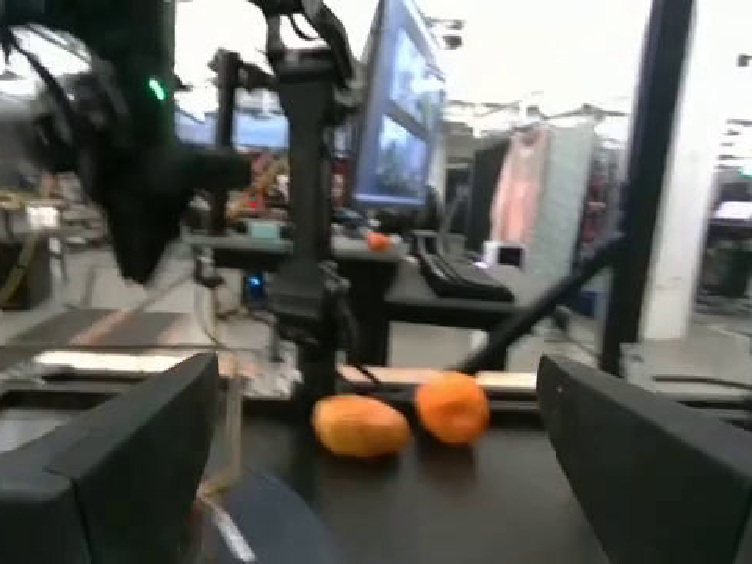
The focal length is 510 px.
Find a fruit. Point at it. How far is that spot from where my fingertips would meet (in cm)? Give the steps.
Where the fingertips would meet: at (382, 375), depth ≈ 11.0 cm
Fruit: at (364, 430), depth ≈ 49.8 cm
Forward = object depth − fingertip depth = 49.8 − 11.0 = 38.8 cm
Right of the fingertips ≈ 1.9 cm
Down from the fingertips ≈ 12.2 cm
Distance = √(forward² + right² + down²) = √(38.8² + 1.9² + 12.2²) = 40.7 cm
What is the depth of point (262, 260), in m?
1.031
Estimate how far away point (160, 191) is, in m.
0.327
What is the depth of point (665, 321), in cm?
380.1
